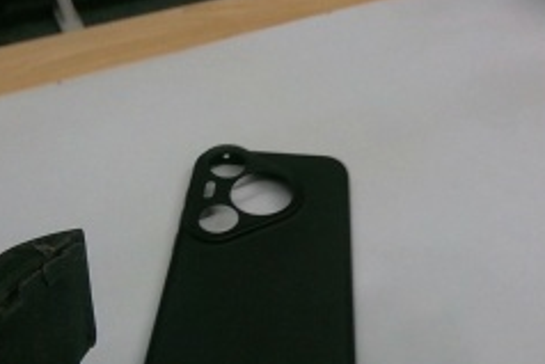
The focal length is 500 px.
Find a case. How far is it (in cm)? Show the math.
Location: (253, 337)
Endpoints: (154, 326), (353, 326)
Apparent span = 353 − 154 = 199 px
Actual span ≈ 7.6 cm
Distance = focal length × actual span / apparent span = 500 × 7.6 / 199 = 19.1 cm
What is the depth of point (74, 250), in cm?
7.5
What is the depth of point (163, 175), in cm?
25.5
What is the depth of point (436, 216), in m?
0.24
